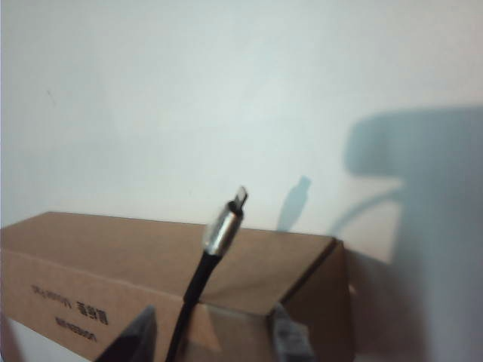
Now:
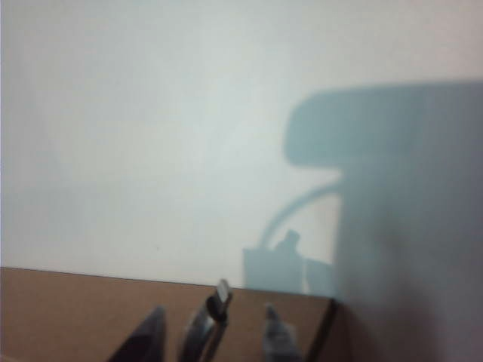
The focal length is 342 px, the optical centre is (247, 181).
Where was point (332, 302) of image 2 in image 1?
[334, 240]
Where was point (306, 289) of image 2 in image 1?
[312, 228]
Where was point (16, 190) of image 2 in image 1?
[72, 139]
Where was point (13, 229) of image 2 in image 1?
[66, 175]
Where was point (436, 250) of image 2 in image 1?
[425, 190]
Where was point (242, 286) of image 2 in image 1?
[259, 225]
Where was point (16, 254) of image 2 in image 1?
[66, 198]
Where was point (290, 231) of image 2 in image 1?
[303, 176]
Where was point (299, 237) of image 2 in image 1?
[310, 182]
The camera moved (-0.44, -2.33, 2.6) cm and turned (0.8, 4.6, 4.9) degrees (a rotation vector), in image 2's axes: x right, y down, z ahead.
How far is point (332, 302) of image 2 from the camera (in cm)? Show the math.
In image 1: (334, 240)
Lens distortion: small
With the camera's turn undone = (334, 240) rotated by (-0.8, -4.6, -4.9) degrees = (310, 237)
Shift in y = 237 - 302 = -65 px
Pixels from centre = 237 - 181 = 56 px
Depth = (focal length · move down - pixels from centre · move ahead) / shift = (342 · (-2.33) - 56 · 2.6) / (-65) = (-796.86 - 145.6) / (-65) = -942.46 / (-65) = 14.5 cm
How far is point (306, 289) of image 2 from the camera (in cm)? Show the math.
In image 1: (312, 228)
Lens distortion: small
With the camera's turn undone = (312, 228) rotated by (-0.8, -4.6, -4.9) degrees = (288, 228)
Shift in y = 228 - 289 = -61 px
Pixels from centre = 228 - 181 = 47 px
Depth = (focal length · move down - pixels from centre · move ahead) / shift = (342 · (-2.33) - 47 · 2.6) / (-61) = (-796.86 - 122.2) / (-61) = -919.06 / (-61) = 15.1 cm
